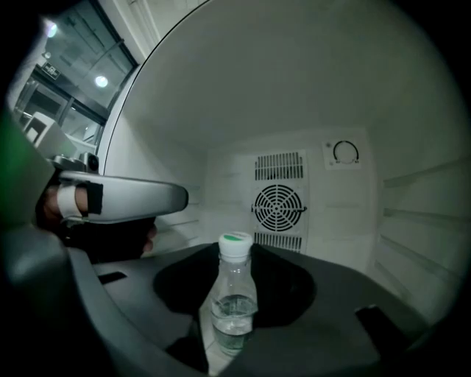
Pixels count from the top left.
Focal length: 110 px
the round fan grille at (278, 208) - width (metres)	0.08
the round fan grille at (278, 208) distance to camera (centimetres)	18
